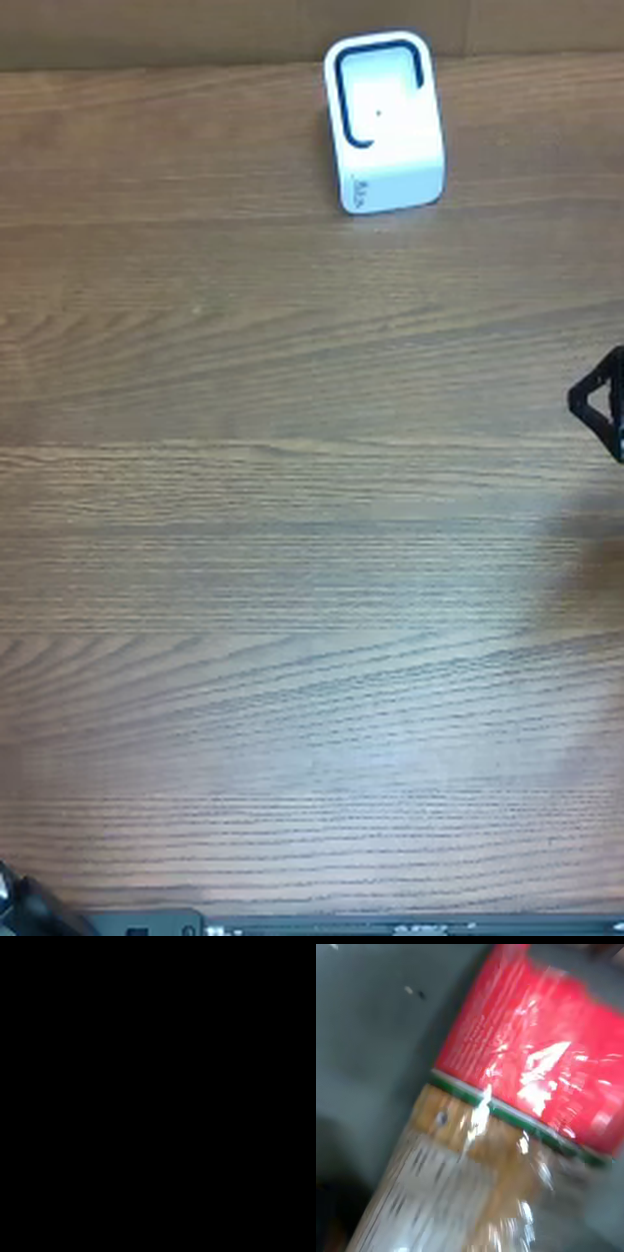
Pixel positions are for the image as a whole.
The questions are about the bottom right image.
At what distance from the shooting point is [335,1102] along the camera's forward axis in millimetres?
134

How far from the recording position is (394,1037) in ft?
0.411

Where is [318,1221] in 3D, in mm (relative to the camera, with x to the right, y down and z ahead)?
(-48, 39, 89)

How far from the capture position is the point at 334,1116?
136mm

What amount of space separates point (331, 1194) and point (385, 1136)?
4.3cm

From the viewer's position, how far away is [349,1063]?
0.425 ft

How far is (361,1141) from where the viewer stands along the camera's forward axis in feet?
0.451

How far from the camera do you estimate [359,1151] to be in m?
0.139

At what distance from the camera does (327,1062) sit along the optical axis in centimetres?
13.0

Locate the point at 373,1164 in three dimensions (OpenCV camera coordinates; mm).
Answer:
(-48, 33, 139)

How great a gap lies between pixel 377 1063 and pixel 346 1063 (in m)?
0.015

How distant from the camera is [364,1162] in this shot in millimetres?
139
